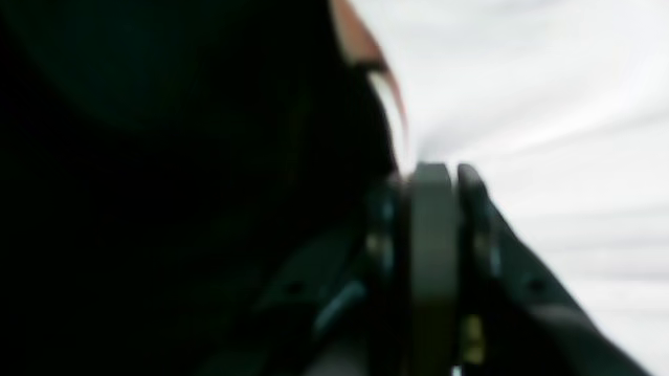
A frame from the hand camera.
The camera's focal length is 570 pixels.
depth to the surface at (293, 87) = 19.7 cm
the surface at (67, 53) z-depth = 20.7 cm
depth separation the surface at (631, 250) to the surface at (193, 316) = 3.1 cm
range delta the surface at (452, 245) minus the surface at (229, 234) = -9.7 cm
